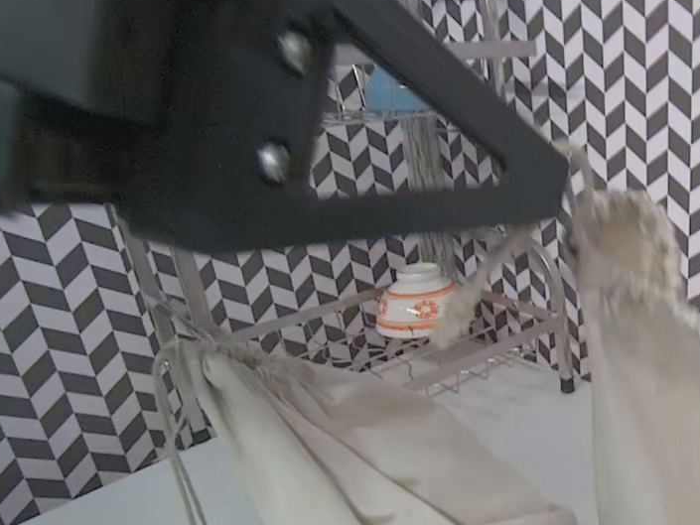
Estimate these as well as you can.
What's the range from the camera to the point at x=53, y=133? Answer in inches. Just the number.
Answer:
6
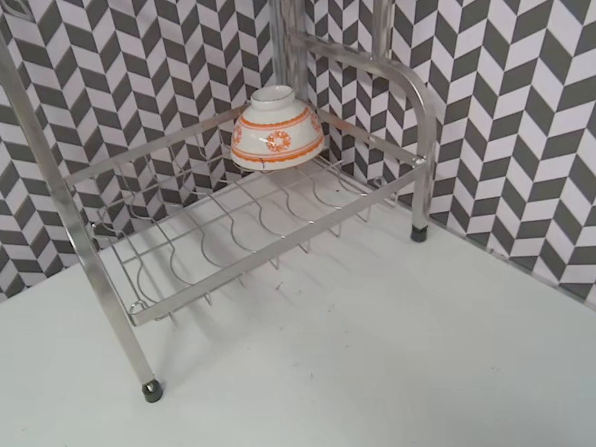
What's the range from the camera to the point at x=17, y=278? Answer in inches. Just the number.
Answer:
20
